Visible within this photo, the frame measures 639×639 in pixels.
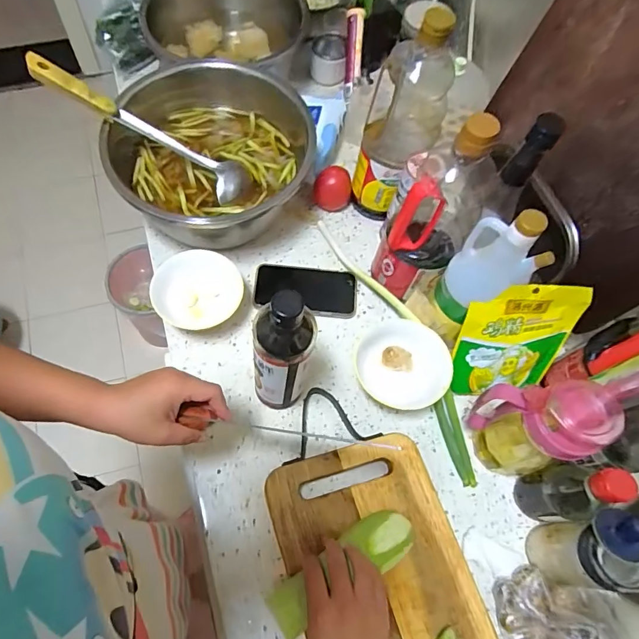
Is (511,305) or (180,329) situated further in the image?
(180,329)

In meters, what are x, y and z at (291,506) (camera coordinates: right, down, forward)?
(-0.035, 0.227, 0.478)

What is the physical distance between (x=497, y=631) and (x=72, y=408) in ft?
1.714

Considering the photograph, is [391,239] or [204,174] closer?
[391,239]

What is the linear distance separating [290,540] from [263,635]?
0.351 ft

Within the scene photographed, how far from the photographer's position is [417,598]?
45.1 centimetres

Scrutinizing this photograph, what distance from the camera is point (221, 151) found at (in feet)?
2.221

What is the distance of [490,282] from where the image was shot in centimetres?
52.0

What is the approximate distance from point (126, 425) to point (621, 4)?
2.125ft

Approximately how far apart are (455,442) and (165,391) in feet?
1.248

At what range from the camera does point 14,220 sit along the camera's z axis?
163.1 cm

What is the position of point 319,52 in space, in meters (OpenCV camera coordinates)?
(-0.011, -0.492, 0.881)

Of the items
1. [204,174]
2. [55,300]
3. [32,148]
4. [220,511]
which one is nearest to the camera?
[220,511]

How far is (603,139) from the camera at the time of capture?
53.7 cm

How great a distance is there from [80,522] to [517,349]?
1.689 feet

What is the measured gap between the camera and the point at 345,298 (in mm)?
825

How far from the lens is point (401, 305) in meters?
0.620

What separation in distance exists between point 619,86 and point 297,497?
1.845 ft

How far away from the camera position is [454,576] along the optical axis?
0.465 m

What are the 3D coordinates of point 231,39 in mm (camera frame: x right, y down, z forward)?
(-170, -505, 842)

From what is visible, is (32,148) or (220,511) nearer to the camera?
(220,511)

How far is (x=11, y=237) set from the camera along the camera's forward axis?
1.588 metres

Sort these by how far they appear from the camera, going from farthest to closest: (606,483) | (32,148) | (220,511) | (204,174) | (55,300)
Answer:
(32,148)
(55,300)
(204,174)
(220,511)
(606,483)
